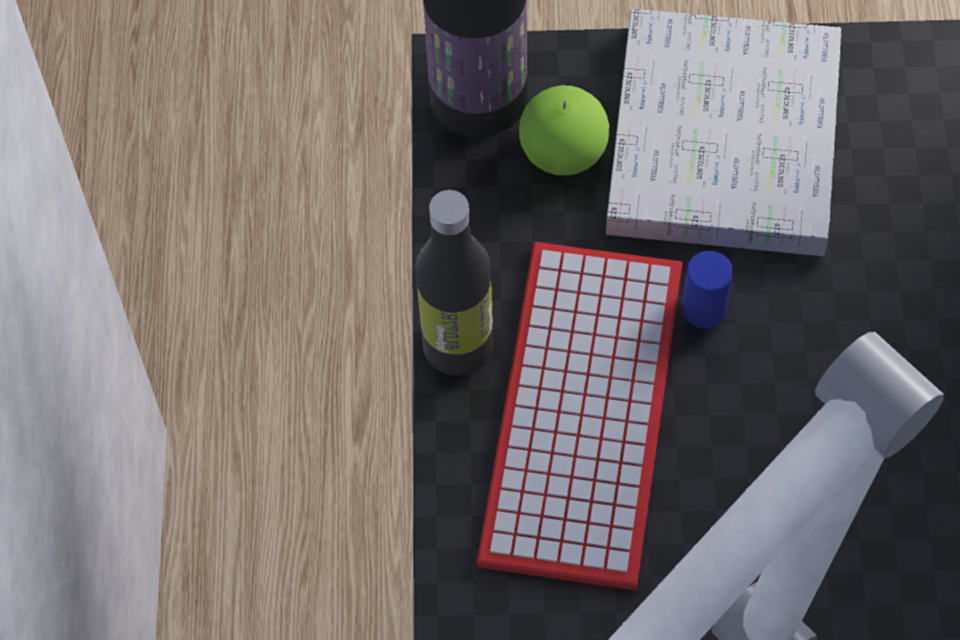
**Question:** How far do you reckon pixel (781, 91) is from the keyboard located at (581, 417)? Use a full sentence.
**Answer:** In the real scene, pixel (781, 91) and the keyboard located at (581, 417) are separated by 0.36 m, point to point.

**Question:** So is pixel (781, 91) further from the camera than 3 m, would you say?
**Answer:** no

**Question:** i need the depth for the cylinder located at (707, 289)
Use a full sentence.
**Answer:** The camera is separated from the cylinder located at (707, 289) by 1.83 m.

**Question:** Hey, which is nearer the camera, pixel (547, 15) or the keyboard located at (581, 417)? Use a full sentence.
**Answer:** Measured from the camera, the closer of pixel (547, 15) and the keyboard located at (581, 417) is the keyboard located at (581, 417).

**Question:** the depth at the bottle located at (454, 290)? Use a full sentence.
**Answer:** Seen from the camera, the bottle located at (454, 290) lies at a depth of 1.75 m.

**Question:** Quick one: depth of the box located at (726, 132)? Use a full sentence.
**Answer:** The camera depth at the box located at (726, 132) is 1.94 m.

